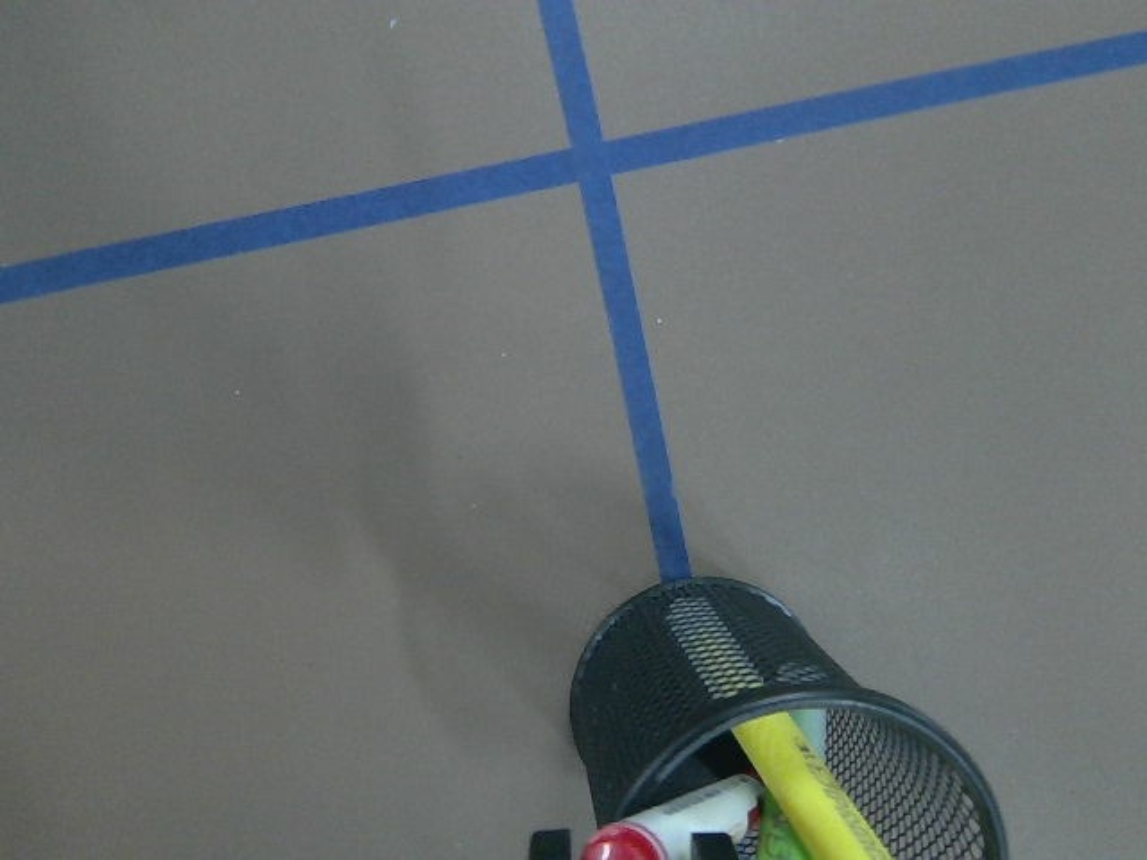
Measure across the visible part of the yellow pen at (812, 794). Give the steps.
Real size ≈ 1.5 cm
Opposite edges: (783, 815), (833, 780)
Size in pixels = √((833 − 783)² + (815 − 780)²) = 61 px
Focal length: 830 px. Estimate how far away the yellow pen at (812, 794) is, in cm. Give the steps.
Distance from the camera = focal length × real size / size in pixels = 830 × 1.5 / 61 = 20.4 cm
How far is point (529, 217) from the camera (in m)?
0.249
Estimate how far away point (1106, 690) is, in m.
0.281
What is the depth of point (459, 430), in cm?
25.4
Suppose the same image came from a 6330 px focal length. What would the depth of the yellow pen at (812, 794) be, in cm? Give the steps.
Distance from the camera = focal length × real size / size in pixels = 6330 × 1.5 / 61 = 155.7 cm
